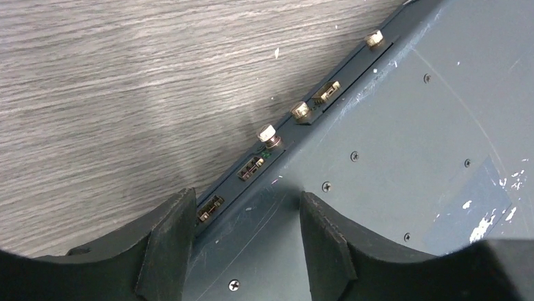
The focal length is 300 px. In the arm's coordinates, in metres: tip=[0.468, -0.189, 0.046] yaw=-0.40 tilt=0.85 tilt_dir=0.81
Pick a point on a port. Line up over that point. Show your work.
Port: at (254, 163)
Spot straight below the gripper: (246, 195)
Gap right in the picture ≈ 0.010 m
Gap up in the picture ≈ 0.015 m
Picture right, in the arm's axes = (cos(yaw), sin(yaw)) = (cos(-0.40), sin(-0.40)) = (0.921, -0.389)
Picture up, in the arm's axes = (-sin(yaw), cos(yaw)) = (0.389, 0.921)
Move = gap right × picture right + gap up × picture up = 0.010 × (0.921, -0.389) + 0.015 × (0.389, 0.921) = (0.015, 0.010) m
New position = tip + move = (0.468, -0.189) + (0.015, 0.010) = (0.483, -0.179) m
Length of the move = √(0.015² + 0.010²) = 0.018 m
Lined up before moving (within 0.02 m)? 0.018 < 0.02, so yes
